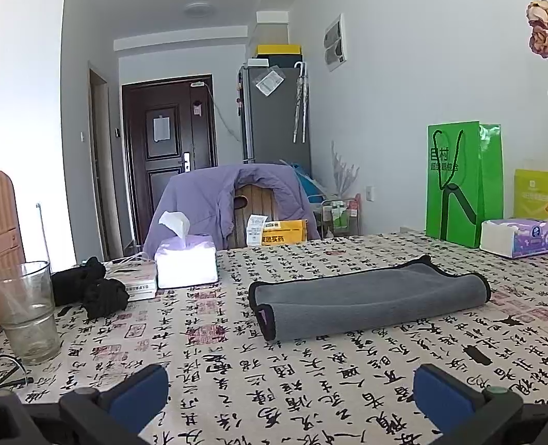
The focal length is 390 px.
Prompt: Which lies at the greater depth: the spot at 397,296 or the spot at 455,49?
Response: spot at 455,49

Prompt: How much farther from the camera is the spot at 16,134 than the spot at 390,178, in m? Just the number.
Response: 0.49

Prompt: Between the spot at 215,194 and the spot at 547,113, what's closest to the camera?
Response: spot at 547,113

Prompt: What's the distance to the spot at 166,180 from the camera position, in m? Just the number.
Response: 5.01

